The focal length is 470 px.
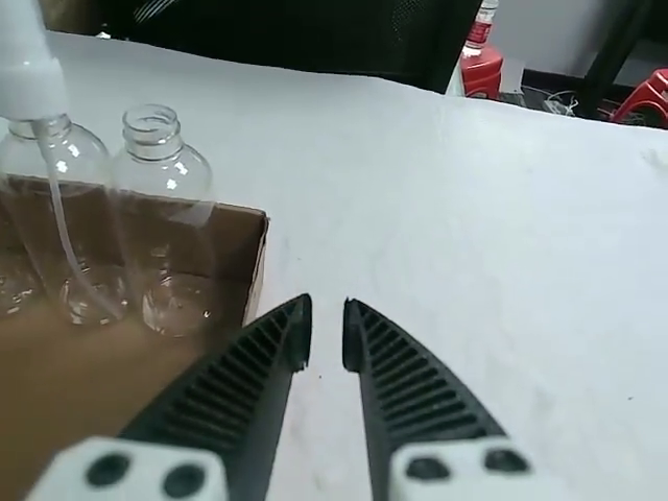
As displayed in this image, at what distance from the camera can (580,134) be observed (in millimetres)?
491

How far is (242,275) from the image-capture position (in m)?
0.268

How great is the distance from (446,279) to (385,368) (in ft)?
0.700

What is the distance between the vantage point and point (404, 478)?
71 mm

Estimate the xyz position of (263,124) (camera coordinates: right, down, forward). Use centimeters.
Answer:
(-7.1, -11.2, 41.8)

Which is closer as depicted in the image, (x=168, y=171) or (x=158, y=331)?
(x=168, y=171)

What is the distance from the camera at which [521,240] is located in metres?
0.349

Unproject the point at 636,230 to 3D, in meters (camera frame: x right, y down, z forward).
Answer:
(0.234, -0.017, 0.379)

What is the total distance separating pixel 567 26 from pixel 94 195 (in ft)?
6.920

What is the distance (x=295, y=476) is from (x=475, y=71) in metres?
1.279

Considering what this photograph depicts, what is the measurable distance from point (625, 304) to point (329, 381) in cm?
21.2

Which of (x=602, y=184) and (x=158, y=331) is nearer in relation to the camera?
(x=158, y=331)

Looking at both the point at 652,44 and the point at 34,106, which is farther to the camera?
the point at 652,44

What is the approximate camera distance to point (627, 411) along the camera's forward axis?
0.256 metres

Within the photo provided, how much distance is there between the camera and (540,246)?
34.7 centimetres

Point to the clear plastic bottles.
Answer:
(158, 230)

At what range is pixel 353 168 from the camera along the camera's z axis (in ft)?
1.273

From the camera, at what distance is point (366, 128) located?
43.9 cm
